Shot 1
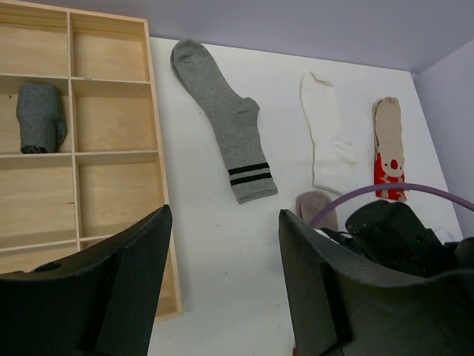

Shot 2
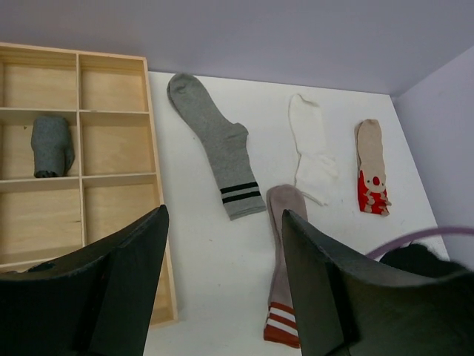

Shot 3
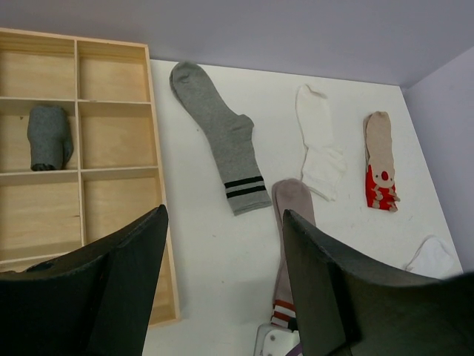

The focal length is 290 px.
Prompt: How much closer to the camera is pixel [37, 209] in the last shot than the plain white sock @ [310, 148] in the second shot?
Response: 9.6 in.

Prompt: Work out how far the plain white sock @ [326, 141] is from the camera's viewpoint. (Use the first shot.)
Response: 23.1 in.

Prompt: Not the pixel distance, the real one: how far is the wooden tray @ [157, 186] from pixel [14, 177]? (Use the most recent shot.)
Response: 7.3 in.

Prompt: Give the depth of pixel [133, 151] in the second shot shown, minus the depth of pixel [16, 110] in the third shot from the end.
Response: 5.4 in.

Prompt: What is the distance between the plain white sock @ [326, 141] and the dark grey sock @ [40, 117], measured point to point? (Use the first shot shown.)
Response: 19.1 in.

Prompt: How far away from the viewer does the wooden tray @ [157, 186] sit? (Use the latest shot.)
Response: 18.1 in.

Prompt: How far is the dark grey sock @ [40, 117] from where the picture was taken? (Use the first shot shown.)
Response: 14.3 in.

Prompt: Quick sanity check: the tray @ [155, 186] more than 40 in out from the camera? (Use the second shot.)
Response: No.

